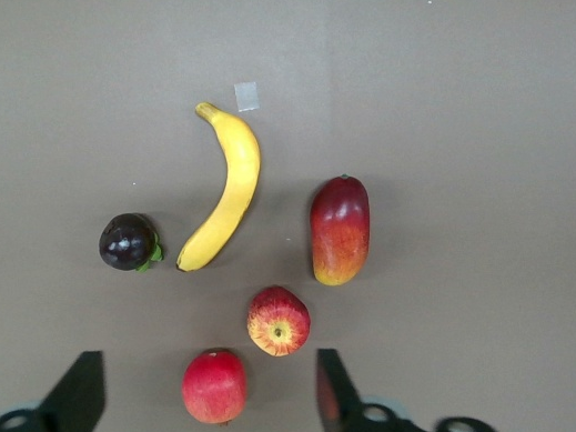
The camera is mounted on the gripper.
Lateral alignment with the banana at 239,142: which direction should the gripper move? Format: JSON
=> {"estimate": "right"}
To get the banana at 239,142 onto the red apple at 214,387, is the required image direction down or up? Format: JSON
=> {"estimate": "down"}
Will the fingertips stop short of the red apple at 214,387 if the gripper is pushed forward 19 centimeters? Format: JSON
=> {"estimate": true}
